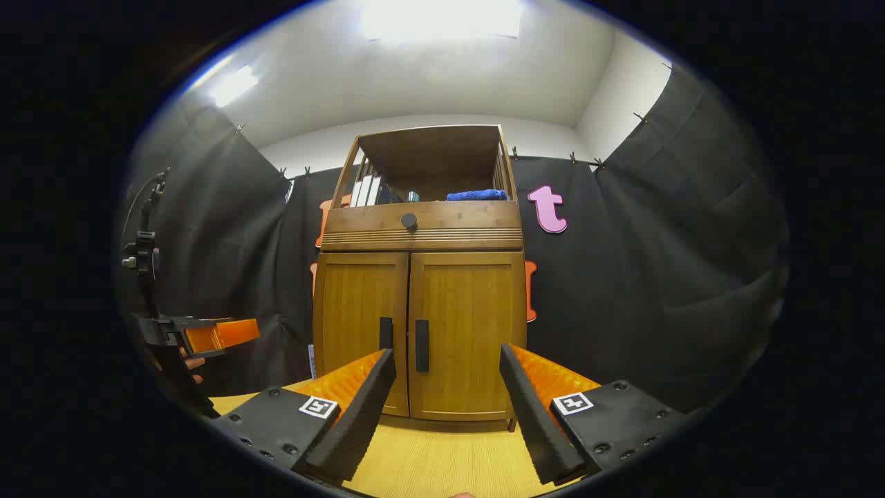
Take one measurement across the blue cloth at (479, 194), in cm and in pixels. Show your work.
Actual size ≈ 17.6 cm
Endpoints: (447, 195), (505, 194)
Apparent size = √((505 - 447)² + (195 - 194)²) = 58 px
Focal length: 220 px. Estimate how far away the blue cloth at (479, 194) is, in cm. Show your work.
Distance from the camera = focal length · actual size / apparent size = 220 · 17.6 / 58 = 66.8 cm
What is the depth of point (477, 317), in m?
0.490
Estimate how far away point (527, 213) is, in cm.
105.6
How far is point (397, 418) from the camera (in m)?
0.440
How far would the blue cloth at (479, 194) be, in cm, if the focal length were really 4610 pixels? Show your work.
Distance from the camera = focal length · actual size / apparent size = 4610 · 17.6 / 58 = 1398.9 cm
